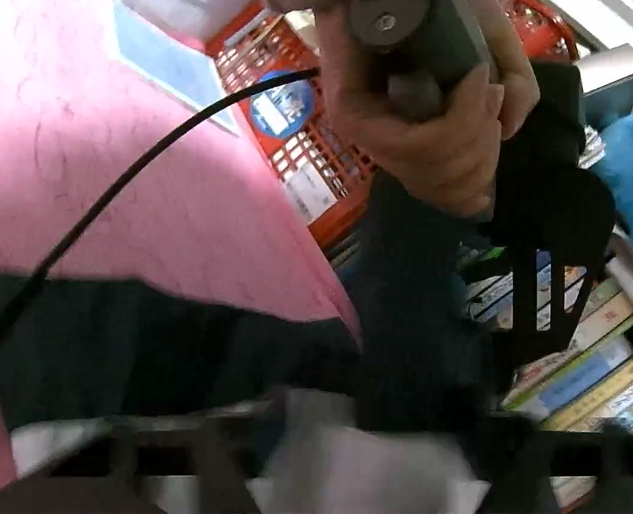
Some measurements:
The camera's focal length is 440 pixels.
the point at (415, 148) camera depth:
16.4 centimetres.
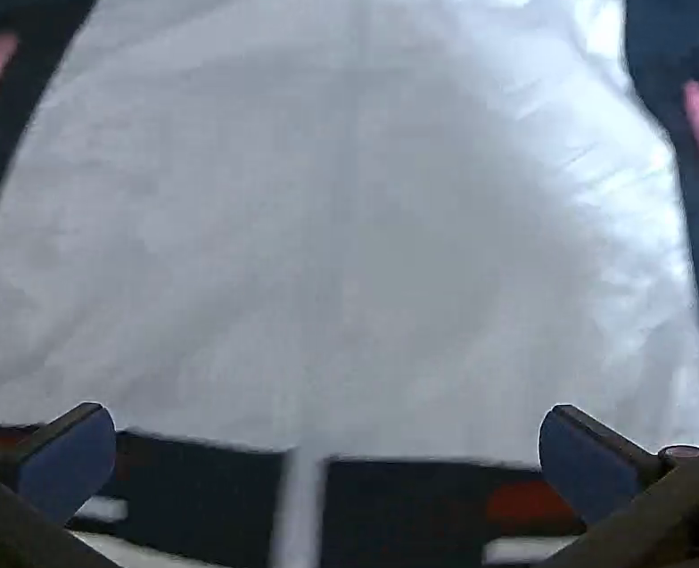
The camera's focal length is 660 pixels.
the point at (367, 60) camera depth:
39.6 centimetres.
